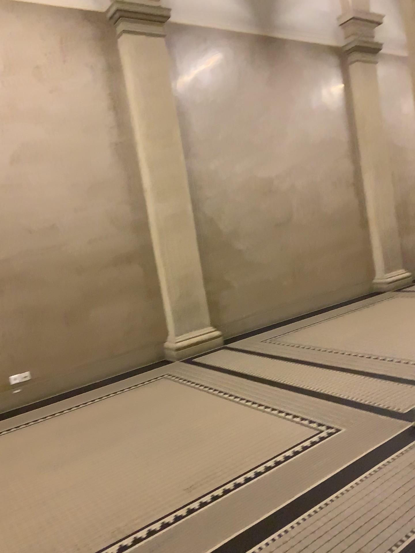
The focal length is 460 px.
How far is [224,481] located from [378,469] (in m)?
0.86

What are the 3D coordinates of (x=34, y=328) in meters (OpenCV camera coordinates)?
(-1.84, 0.62, 4.92)

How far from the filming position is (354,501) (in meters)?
2.27

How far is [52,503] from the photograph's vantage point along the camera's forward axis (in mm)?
2727

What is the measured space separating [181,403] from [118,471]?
3.76 ft

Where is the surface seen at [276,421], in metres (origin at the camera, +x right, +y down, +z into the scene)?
(0.52, 1.12, 3.42)

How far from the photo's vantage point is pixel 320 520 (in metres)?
2.18

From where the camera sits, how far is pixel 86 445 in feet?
11.6

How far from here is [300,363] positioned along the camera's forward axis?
15.2ft

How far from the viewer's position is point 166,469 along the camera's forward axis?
2928 millimetres

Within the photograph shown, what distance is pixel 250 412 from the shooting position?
366 centimetres

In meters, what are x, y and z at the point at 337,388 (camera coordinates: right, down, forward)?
(1.09, 0.99, 3.83)

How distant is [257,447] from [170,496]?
27.9 inches

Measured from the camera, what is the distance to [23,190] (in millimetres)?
4891

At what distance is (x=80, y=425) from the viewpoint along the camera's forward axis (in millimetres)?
3955
